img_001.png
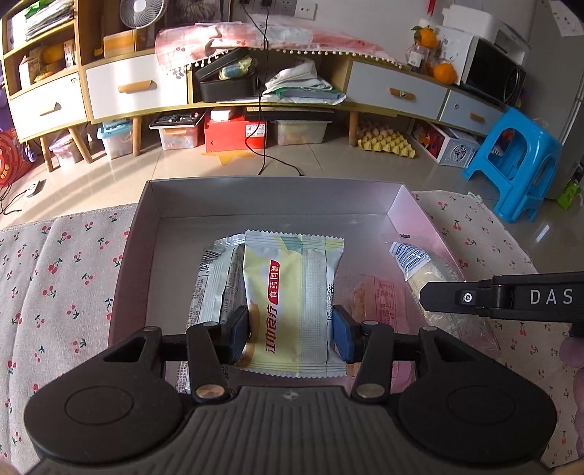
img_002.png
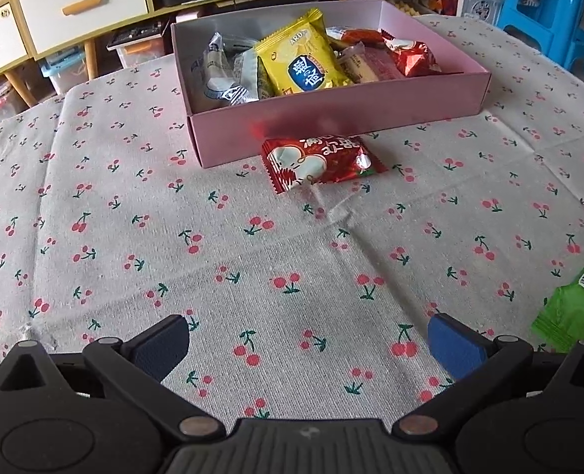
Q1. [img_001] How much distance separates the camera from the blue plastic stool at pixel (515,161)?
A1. roughly 39.9 in

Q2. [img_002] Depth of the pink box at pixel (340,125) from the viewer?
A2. roughly 10.2 in

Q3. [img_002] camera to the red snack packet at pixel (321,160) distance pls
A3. roughly 8.8 in

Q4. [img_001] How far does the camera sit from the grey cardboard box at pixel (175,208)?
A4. roughly 8.9 in

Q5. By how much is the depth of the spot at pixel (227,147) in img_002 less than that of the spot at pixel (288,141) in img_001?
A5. 29.6 in

